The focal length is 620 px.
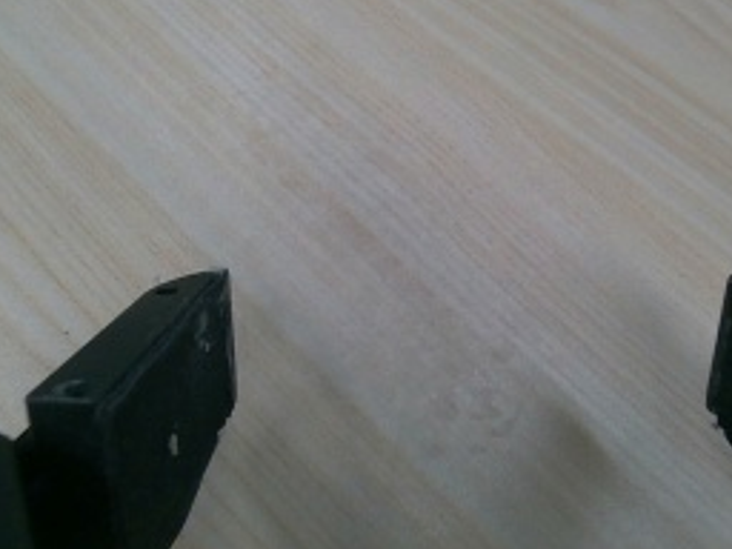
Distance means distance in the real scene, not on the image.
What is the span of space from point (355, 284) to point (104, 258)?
0.047 m

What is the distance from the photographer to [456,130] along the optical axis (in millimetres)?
139

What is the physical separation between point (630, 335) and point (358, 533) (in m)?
0.065

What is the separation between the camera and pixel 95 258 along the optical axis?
119mm

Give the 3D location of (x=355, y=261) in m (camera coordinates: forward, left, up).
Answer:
(0.123, 0.002, 0.003)

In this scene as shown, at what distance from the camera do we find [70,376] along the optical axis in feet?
0.214

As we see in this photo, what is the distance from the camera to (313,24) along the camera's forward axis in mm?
149

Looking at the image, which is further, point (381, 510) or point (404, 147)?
point (404, 147)

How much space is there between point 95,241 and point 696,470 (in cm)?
12.0

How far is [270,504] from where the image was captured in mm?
104

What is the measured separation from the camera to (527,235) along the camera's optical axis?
0.425ft

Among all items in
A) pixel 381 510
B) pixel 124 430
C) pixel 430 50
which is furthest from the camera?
pixel 430 50

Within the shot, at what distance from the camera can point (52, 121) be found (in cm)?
13.0

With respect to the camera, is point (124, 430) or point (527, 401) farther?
point (527, 401)

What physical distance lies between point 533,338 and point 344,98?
0.221 ft

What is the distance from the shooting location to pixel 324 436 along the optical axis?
0.109 metres

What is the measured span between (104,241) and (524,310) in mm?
82

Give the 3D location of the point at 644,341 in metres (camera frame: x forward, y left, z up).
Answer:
(0.121, -0.056, -0.014)

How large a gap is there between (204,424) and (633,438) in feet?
0.254

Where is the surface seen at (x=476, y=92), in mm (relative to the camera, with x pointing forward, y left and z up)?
(145, -26, 43)

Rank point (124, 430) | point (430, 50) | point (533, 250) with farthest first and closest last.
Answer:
point (430, 50), point (533, 250), point (124, 430)

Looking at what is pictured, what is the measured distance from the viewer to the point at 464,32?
6.01 inches

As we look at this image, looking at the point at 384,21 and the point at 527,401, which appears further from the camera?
the point at 384,21
